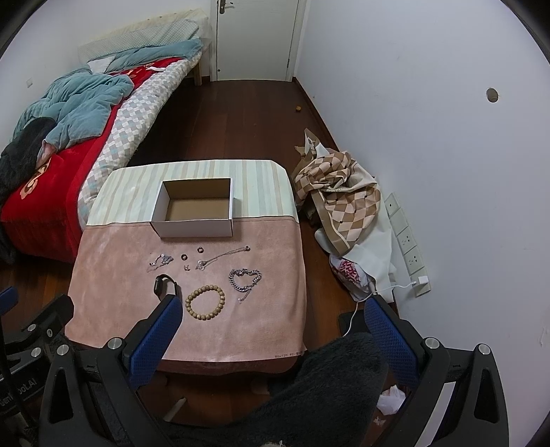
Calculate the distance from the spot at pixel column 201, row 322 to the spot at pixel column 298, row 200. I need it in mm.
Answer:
approx. 690mm
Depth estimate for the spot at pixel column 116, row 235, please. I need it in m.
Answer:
approx. 0.452m
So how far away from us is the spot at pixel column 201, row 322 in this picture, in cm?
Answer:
approx. 38.0cm
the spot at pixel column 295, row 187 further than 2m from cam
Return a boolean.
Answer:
false
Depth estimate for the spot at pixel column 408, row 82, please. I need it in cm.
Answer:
approx. 61.5cm
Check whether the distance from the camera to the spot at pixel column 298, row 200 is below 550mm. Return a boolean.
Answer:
false
